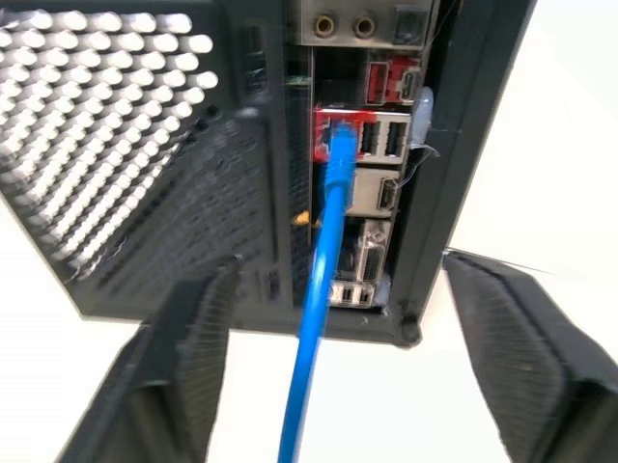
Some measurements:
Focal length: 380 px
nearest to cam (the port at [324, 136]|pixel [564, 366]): Pixel [564, 366].
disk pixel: No disk visible.
